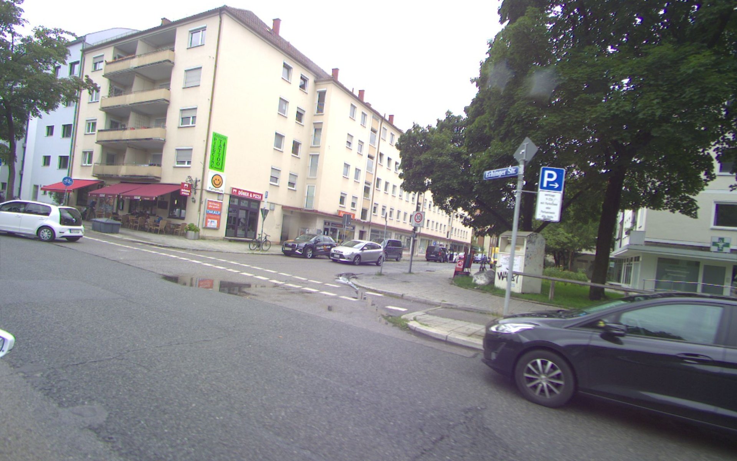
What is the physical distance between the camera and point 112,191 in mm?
27471

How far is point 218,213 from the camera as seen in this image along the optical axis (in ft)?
85.6

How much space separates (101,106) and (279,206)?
1714 cm

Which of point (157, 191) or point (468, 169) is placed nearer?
point (468, 169)

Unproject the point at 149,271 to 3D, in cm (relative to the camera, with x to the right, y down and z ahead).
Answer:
(-633, 83, 1085)

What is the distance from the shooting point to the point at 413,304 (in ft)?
34.0

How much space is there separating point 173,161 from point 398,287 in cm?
2174

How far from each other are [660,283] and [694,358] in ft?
76.6

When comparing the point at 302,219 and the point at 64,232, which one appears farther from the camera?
the point at 302,219

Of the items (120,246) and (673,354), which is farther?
(120,246)

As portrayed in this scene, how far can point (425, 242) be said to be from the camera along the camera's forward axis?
2291 inches

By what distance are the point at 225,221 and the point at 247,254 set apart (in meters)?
7.62

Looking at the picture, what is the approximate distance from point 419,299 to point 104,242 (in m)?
14.8

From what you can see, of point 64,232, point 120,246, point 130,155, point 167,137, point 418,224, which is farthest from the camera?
point 130,155

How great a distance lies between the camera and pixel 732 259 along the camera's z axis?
66.1 ft

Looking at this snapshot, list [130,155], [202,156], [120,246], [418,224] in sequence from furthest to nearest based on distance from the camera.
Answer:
1. [130,155]
2. [202,156]
3. [418,224]
4. [120,246]

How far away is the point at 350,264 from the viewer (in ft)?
72.0

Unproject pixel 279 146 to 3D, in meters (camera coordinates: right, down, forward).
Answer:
(-7.41, -7.35, 30.85)

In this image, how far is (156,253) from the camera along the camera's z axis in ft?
49.8

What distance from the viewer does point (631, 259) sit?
27.7 metres

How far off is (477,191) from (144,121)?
27997mm

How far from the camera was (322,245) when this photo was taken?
23.5 m

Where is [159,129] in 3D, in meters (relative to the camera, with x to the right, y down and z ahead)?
(-15.27, -7.73, 27.43)
